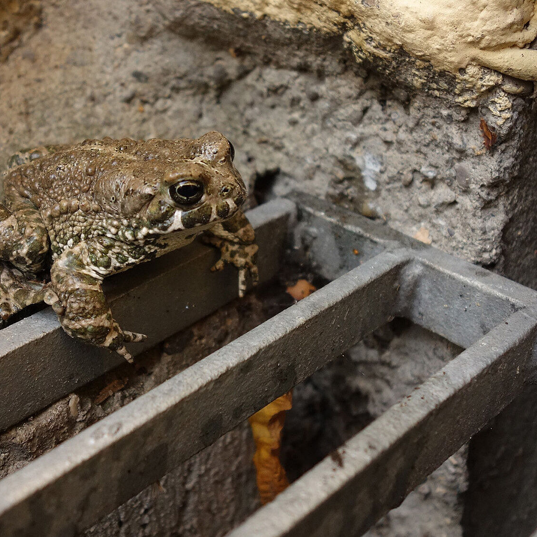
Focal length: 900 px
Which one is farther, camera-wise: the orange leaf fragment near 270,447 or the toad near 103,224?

orange leaf fragment

